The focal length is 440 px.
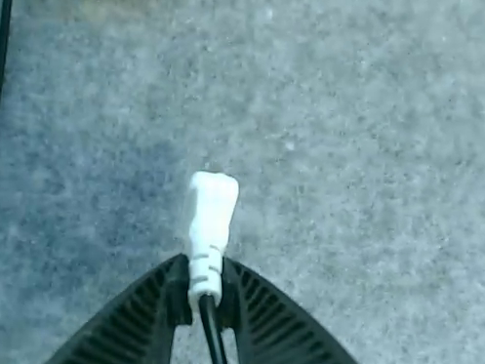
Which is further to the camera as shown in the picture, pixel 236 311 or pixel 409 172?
pixel 409 172

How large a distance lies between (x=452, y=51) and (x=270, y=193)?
10.9cm

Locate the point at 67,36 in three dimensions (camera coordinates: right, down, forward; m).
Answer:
(-0.077, -0.064, 0.195)

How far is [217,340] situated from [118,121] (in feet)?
0.37

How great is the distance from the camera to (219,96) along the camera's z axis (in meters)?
0.20

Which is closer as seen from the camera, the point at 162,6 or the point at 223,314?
the point at 223,314

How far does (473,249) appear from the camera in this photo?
7.48 inches

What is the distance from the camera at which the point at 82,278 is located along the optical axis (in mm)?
174

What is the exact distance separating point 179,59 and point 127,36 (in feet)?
0.08

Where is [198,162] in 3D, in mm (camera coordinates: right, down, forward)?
(-19, -8, 188)

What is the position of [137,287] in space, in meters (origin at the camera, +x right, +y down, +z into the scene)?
(-0.026, 0.026, 0.110)

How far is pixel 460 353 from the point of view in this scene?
7.13 inches

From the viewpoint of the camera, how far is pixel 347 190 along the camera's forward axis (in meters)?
0.19

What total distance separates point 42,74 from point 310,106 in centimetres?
11.7

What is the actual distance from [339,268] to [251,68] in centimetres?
9.5

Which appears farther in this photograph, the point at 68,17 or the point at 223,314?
the point at 68,17

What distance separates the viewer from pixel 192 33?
0.20 meters

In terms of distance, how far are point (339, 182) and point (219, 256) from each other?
0.08 metres

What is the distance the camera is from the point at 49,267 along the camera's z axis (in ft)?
0.57

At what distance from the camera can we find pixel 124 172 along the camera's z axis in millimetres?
184

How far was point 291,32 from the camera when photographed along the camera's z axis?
204 millimetres
